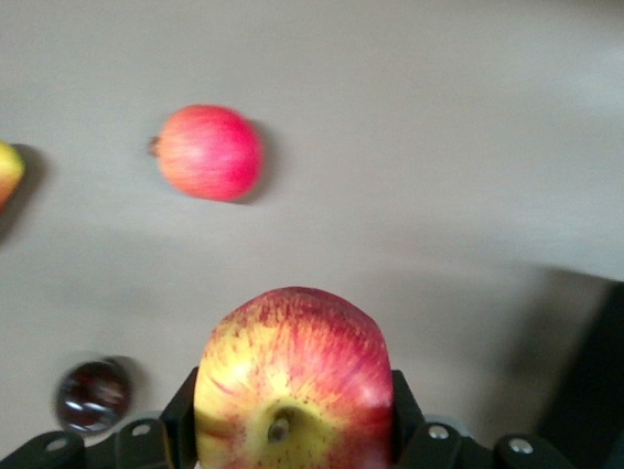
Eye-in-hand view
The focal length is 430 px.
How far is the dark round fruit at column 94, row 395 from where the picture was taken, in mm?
~345 mm
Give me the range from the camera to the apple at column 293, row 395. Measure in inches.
~5.0 in
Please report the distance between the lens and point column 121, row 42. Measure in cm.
~37.8 cm
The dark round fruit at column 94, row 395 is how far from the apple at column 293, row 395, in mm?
~287 mm
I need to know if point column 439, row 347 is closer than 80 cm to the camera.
yep
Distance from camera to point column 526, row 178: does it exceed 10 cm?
yep
